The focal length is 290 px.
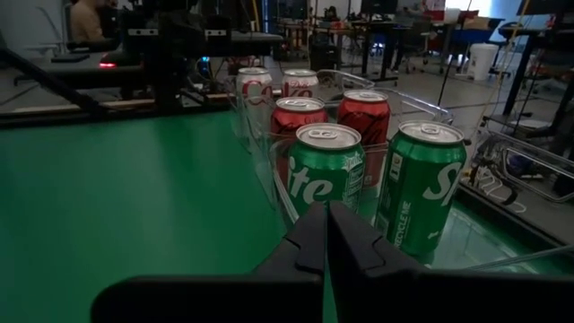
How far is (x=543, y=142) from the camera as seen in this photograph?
9.469ft

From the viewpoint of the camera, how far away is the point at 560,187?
2.09m

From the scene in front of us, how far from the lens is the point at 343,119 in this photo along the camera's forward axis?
360 millimetres

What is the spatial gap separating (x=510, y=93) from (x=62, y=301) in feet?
14.55

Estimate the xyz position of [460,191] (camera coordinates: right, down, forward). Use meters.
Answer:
(0.226, 0.039, 0.383)

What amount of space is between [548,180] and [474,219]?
2643 millimetres

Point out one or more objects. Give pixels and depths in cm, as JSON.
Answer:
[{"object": "green cans", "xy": [416, 190], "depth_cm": 25.9}]

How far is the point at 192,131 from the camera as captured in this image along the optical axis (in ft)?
1.95

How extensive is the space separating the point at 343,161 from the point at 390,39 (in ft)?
16.32

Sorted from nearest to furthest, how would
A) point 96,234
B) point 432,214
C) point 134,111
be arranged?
point 432,214 < point 96,234 < point 134,111

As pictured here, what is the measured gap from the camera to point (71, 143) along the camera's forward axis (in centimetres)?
53.0

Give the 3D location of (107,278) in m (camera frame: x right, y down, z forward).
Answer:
(-0.164, 0.105, 0.259)

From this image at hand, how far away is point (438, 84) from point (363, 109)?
515.9 cm

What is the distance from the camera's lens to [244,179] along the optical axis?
41.7cm

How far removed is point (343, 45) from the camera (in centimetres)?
502.9

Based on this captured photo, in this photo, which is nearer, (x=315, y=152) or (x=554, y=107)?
(x=315, y=152)

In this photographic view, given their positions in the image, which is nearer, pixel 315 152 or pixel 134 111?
pixel 315 152

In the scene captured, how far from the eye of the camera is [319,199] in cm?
24.1
